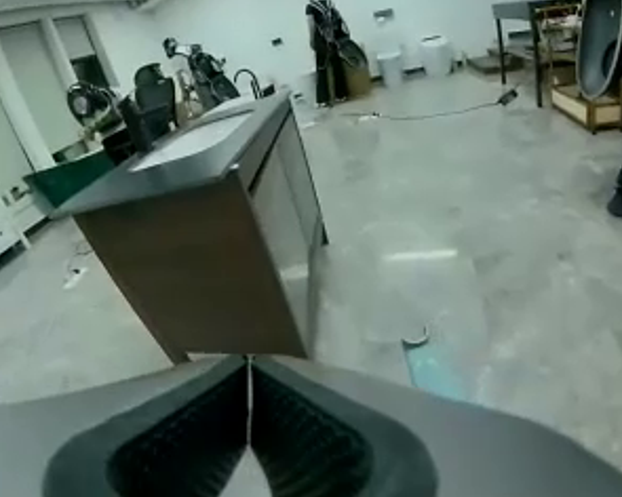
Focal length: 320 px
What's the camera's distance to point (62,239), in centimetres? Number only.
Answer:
243.7
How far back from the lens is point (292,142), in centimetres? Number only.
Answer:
107.6
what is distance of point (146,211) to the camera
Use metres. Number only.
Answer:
0.599
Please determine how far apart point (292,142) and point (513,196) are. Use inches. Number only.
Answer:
45.3
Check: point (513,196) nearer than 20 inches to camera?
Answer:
No.
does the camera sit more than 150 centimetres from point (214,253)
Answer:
No.
